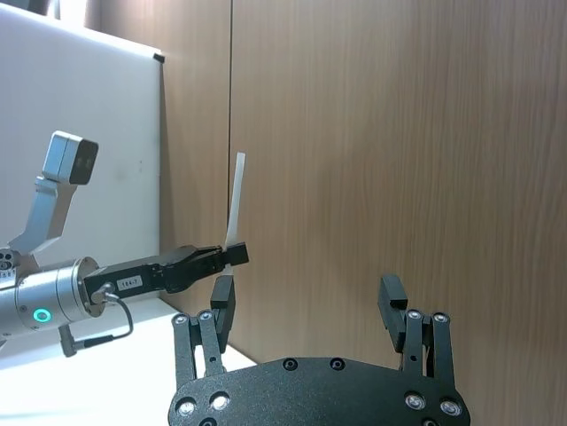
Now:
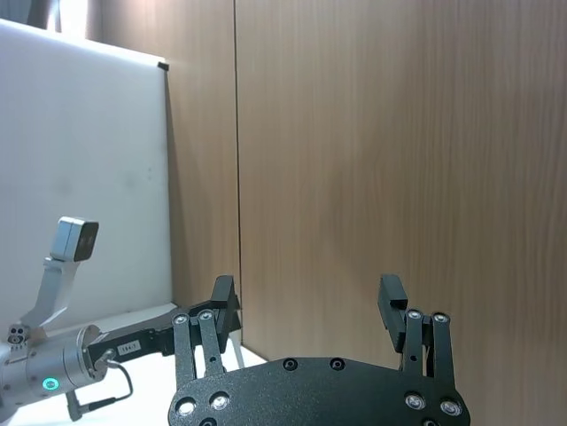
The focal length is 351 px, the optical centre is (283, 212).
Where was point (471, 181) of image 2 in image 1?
[461, 180]
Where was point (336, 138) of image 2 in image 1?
[327, 134]
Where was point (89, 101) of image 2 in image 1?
[82, 89]
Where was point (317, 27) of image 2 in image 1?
[313, 21]
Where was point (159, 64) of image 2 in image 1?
[155, 55]
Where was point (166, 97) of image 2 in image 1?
[160, 89]
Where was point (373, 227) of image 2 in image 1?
[361, 225]
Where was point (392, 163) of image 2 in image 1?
[383, 160]
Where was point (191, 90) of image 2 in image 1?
[186, 83]
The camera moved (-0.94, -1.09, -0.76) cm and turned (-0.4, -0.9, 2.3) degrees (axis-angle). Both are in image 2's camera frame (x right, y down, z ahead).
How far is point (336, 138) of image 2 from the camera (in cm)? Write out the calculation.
Same point in image 1: (327, 134)
Lens distortion: small
Corrected for the turn = (327, 134) rotated by (0.4, 0.9, -2.3) degrees = (329, 129)
Disparity in y = 129 - 138 = -9 px, too small to triangulate
Estimated depth ~ 49.3 cm
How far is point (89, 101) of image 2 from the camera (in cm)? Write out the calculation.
Same point in image 1: (82, 89)
Lens distortion: small
Corrected for the turn = (82, 89) rotated by (0.4, 0.9, -2.3) degrees = (84, 95)
Disparity in y = 95 - 101 = -6 px, too small to triangulate
Estimated depth ~ 81.0 cm
